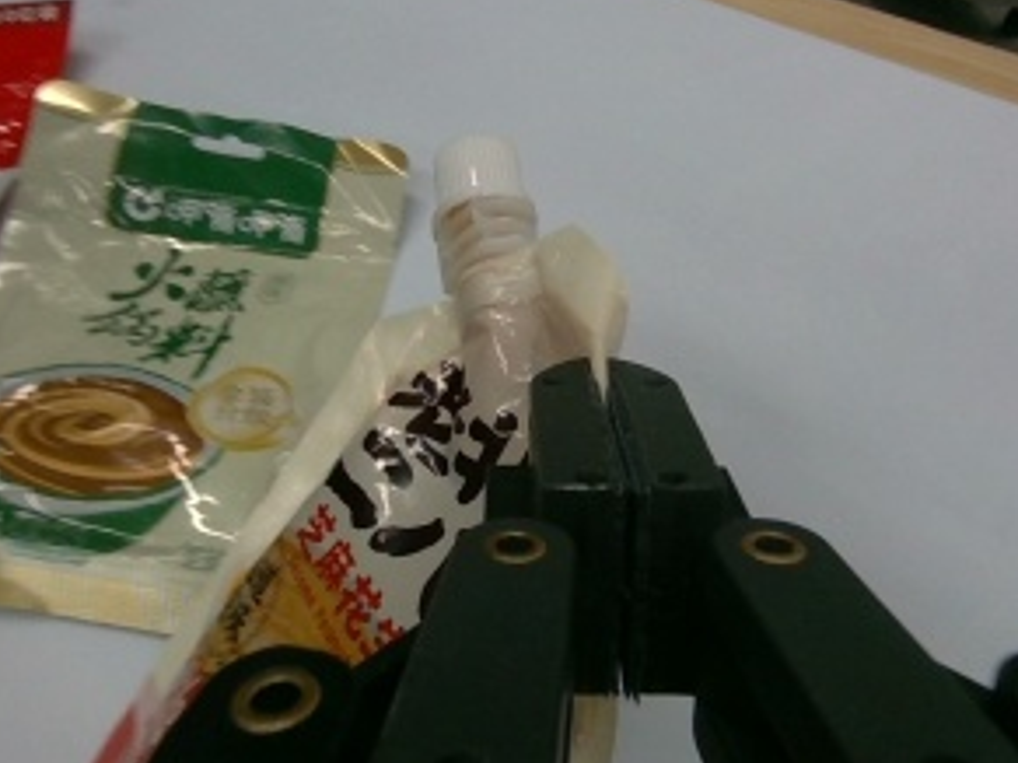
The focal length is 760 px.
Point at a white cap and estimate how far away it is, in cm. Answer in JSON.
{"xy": [477, 173], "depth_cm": 17.0}
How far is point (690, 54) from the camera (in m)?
0.355
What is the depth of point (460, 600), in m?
0.066
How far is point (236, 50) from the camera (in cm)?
34.7
